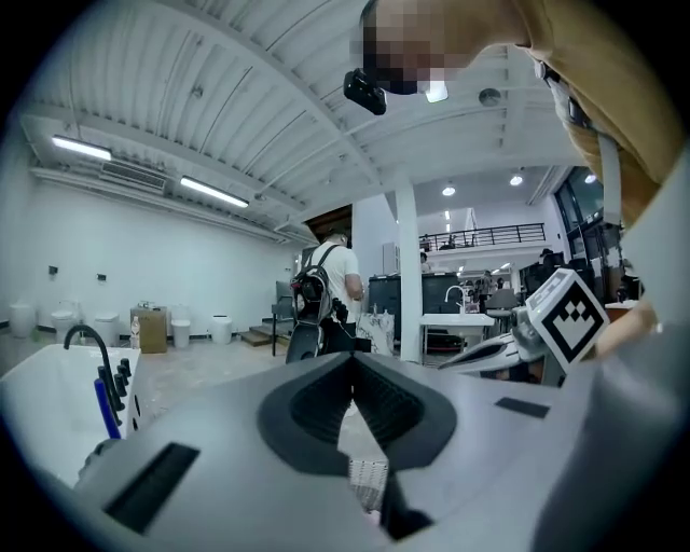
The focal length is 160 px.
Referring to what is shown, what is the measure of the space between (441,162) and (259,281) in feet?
14.459

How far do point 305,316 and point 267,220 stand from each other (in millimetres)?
3435

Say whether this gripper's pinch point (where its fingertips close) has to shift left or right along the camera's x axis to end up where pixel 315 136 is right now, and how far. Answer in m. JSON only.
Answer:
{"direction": "left", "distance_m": 0.409}

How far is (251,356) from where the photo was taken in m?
2.224

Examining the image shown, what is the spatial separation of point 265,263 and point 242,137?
3040 mm

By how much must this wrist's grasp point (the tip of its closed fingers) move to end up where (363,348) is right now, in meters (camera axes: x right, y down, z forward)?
(0.151, 0.724, 1.483)

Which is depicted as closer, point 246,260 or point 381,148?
point 381,148

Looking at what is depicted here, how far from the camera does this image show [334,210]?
320.0 centimetres

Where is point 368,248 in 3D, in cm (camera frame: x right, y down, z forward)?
(35.6, -46.0, 290.8)

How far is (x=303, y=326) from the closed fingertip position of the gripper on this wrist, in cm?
116.1

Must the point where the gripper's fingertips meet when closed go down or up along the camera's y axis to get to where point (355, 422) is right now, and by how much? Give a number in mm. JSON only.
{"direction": "down", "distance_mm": 1172}

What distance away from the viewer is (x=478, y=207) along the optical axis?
20.315 ft

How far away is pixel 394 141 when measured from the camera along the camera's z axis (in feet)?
5.466

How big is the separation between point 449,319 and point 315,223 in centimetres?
315.9

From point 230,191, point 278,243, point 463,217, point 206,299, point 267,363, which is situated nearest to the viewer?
point 267,363

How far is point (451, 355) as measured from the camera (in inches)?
64.85

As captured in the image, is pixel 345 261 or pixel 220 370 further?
pixel 220 370

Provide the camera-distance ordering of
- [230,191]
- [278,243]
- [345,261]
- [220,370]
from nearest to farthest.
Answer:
1. [345,261]
2. [220,370]
3. [230,191]
4. [278,243]

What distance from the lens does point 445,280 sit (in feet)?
6.248

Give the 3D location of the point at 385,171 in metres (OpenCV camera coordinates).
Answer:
(0.557, -1.543, 2.197)

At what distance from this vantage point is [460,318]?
1422 mm

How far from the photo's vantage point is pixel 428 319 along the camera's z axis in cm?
153.4

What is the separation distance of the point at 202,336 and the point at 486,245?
980.5 centimetres

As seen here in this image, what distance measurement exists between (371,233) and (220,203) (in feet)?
10.607

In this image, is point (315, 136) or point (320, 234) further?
point (320, 234)

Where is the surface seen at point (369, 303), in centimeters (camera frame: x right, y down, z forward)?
(31.5, 45.0, 243.1)

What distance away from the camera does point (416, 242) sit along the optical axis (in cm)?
189.9
